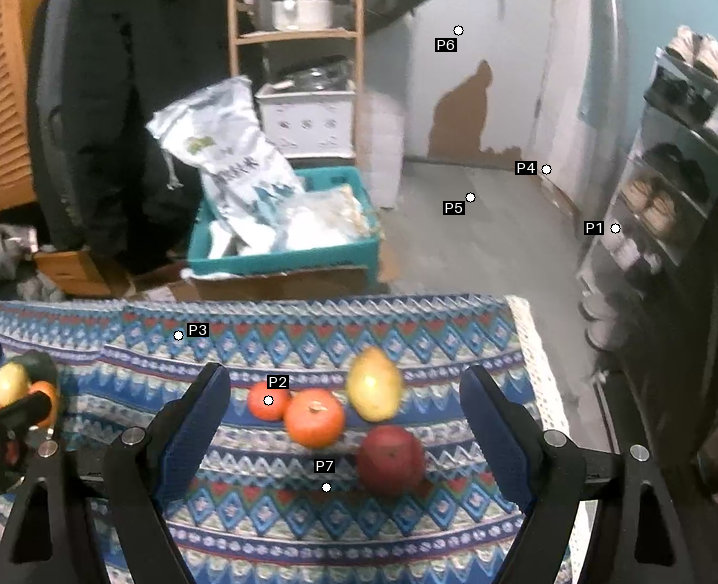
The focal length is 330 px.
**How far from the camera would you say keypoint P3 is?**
40.2 centimeters

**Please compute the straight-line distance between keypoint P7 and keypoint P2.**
11.2 centimeters

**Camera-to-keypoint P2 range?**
32.9 centimeters

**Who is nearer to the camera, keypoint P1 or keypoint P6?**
Keypoint P1

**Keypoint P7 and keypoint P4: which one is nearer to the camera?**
Keypoint P7

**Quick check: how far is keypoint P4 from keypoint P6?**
84.4 centimeters

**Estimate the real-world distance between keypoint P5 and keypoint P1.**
69.3 centimeters

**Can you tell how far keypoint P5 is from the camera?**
138.5 centimeters

